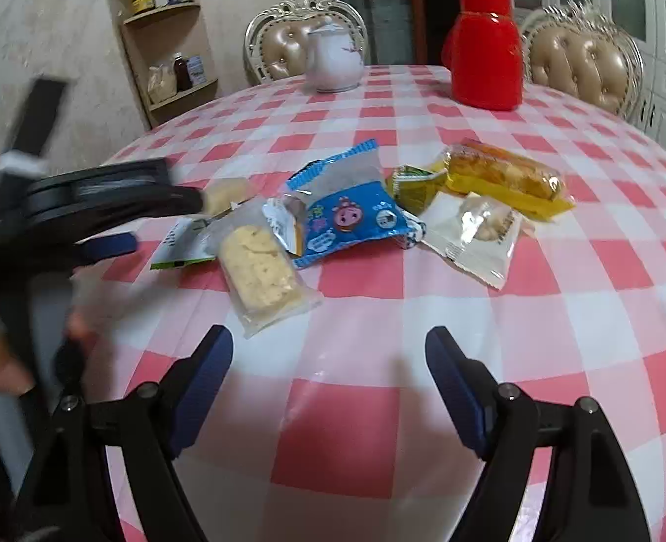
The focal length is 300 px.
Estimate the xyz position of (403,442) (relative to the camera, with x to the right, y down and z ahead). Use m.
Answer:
(0.032, 0.079, 0.121)

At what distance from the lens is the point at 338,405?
5.47 inches

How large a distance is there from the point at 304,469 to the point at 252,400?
0.151 ft

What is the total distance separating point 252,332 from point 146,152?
0.539 meters

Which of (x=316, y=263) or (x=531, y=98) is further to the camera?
(x=531, y=98)

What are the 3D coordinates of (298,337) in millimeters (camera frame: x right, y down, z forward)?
(-19, 38, 169)

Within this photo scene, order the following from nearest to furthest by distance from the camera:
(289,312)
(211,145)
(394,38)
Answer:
(289,312) → (211,145) → (394,38)

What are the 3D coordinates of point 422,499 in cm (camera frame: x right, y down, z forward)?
(3.9, 9.9, 10.0)

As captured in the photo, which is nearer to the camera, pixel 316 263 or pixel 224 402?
pixel 224 402

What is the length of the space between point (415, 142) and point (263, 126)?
10.18 inches

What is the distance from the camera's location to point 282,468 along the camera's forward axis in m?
0.118

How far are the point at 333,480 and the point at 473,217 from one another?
18.4 centimetres

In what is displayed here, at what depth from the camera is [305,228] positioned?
0.696 feet

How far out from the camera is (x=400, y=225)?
19.0 cm

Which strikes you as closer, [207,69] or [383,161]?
[383,161]

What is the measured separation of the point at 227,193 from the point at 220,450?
21.8 cm

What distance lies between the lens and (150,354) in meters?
0.164

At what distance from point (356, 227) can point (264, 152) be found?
0.781ft

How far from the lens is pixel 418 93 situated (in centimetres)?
48.8

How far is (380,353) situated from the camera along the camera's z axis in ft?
0.513

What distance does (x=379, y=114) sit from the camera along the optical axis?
416 mm

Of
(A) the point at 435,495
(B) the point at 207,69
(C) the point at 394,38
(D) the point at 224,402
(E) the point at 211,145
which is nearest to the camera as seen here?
(A) the point at 435,495

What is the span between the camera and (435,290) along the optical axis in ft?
0.591
